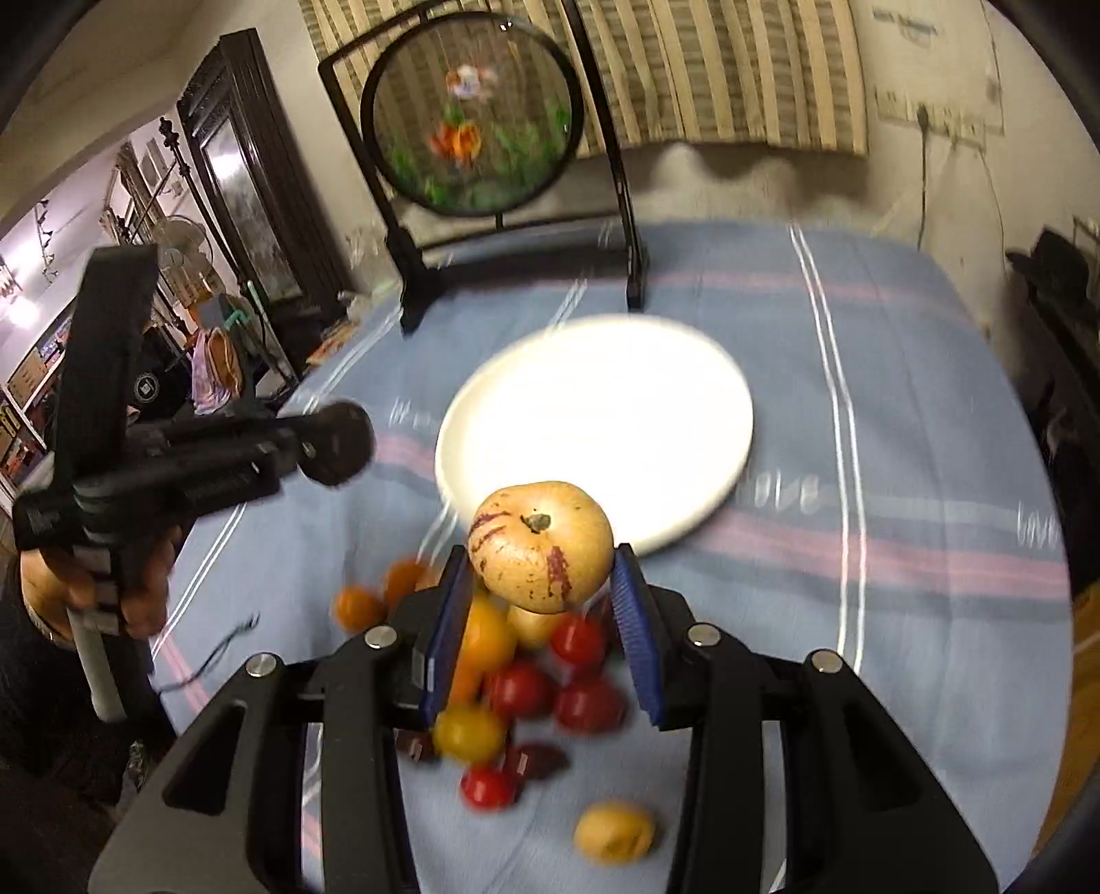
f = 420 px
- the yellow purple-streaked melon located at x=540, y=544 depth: 0.10 m
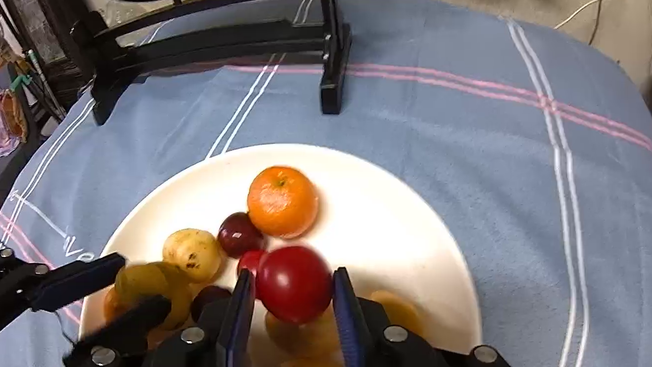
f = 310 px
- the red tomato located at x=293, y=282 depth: 0.10 m
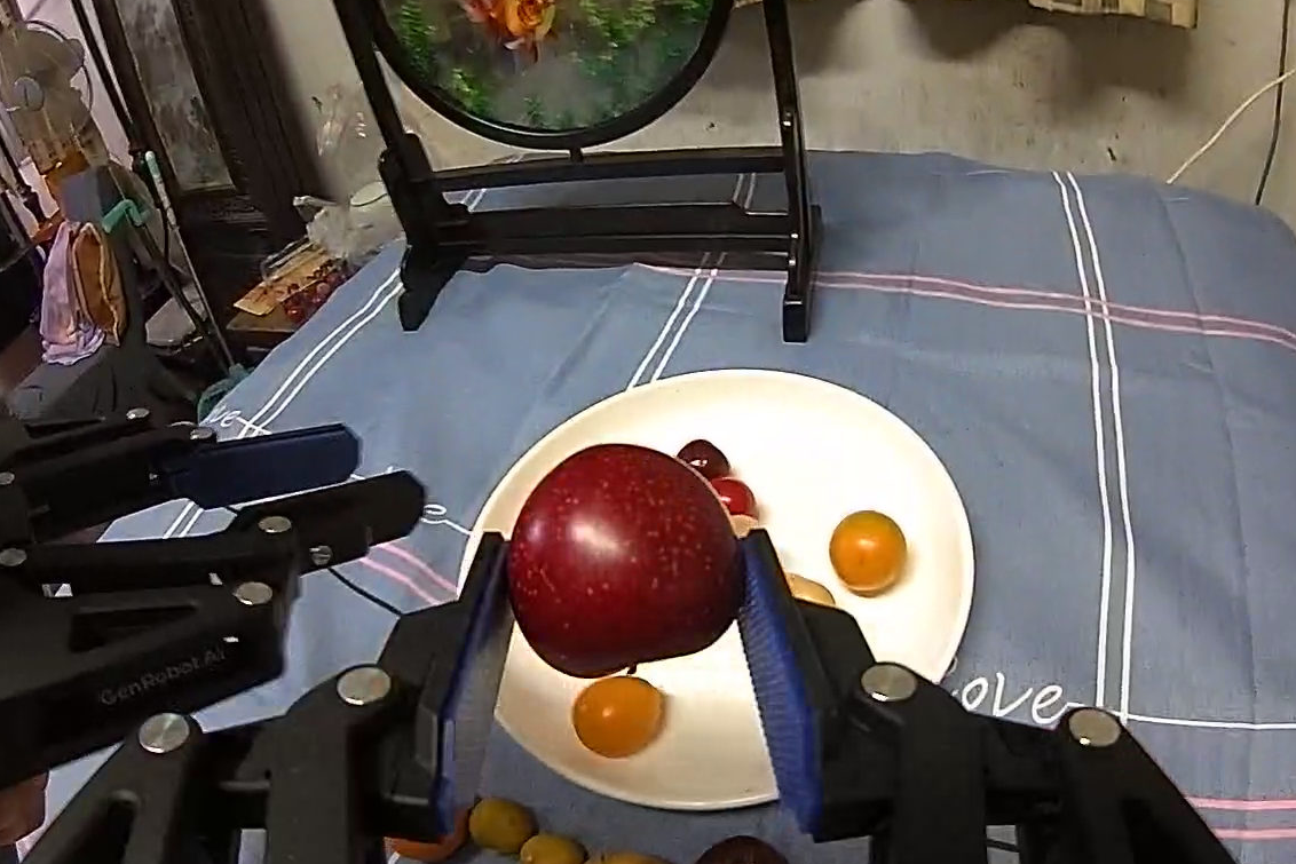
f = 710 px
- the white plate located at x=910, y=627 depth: 0.29 m
